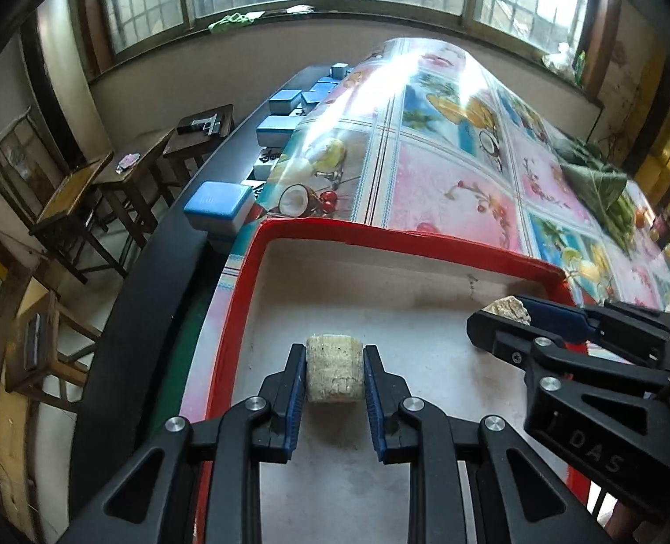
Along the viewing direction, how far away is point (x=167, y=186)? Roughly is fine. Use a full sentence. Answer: The camera sees point (x=167, y=186) at a depth of 116 centimeters.
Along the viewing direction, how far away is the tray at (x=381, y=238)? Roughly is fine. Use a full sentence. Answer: The camera sees the tray at (x=381, y=238) at a depth of 14 centimeters.
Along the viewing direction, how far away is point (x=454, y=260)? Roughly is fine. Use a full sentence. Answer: The camera sees point (x=454, y=260) at a depth of 15 centimeters.
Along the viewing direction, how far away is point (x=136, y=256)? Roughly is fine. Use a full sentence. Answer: The camera sees point (x=136, y=256) at a depth of 107 centimeters.
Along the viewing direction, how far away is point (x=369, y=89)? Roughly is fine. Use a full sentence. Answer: The camera sees point (x=369, y=89) at a depth of 22 centimeters.
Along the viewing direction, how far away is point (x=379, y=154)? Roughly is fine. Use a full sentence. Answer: The camera sees point (x=379, y=154) at a depth of 19 centimeters.
